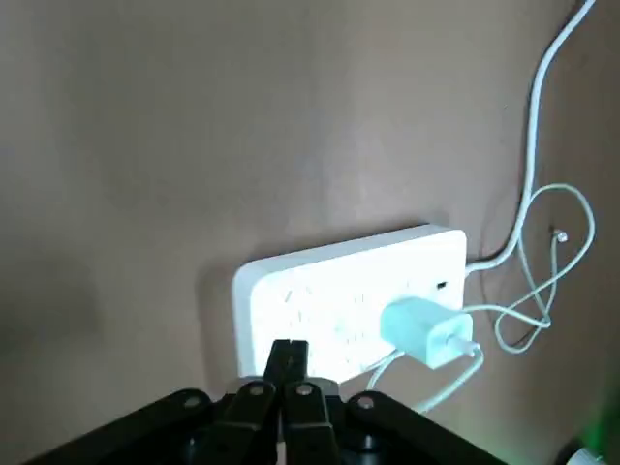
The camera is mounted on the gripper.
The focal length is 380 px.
viewer distance to the surface at [583, 404]:
59.3 cm
farther object (the surface at [472, 54] | the surface at [323, 188]):
the surface at [472, 54]
the surface at [245, 86] z distance from camera:
20.2 cm
the surface at [57, 344] distance to camera:
17.4 cm
